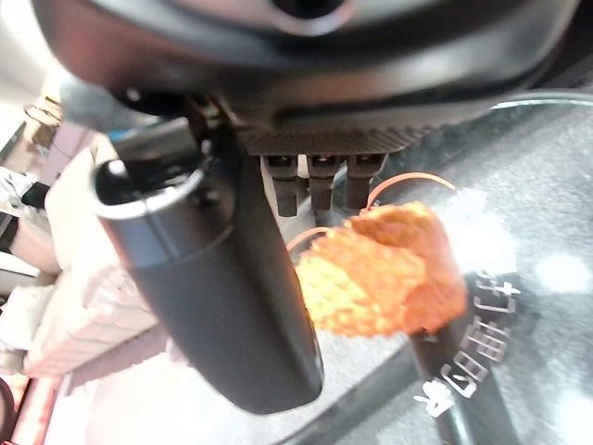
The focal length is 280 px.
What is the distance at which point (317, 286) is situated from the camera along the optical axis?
22.1 cm

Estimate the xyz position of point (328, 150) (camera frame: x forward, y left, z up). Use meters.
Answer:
(0.074, -0.009, 0.021)

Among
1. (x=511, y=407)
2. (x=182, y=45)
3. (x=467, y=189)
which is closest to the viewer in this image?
(x=182, y=45)

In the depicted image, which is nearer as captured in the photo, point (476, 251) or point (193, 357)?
point (193, 357)

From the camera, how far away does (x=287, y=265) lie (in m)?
0.077

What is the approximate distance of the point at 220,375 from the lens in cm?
7.8

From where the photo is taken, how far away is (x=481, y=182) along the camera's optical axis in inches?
9.06

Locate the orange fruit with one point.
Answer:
[379,270]

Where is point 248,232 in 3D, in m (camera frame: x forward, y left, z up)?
(0.062, 0.010, 0.000)

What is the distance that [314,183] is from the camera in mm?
139

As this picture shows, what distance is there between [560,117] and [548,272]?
0.392 feet

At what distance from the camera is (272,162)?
11.9 cm

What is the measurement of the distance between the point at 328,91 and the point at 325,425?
286 mm

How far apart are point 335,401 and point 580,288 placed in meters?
0.201

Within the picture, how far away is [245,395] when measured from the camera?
8.4 cm

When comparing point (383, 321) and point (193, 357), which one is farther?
point (383, 321)

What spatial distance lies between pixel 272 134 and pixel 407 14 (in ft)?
0.112

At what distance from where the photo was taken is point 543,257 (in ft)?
0.600
